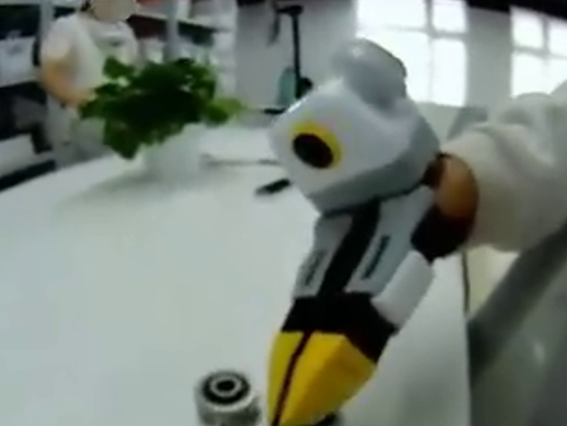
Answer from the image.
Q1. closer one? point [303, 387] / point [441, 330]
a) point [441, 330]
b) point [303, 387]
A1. b)

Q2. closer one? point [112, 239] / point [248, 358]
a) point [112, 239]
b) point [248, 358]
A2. b)

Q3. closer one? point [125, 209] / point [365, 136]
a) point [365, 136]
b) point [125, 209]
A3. a)

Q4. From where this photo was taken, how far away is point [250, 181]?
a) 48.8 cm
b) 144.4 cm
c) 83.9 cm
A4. c)

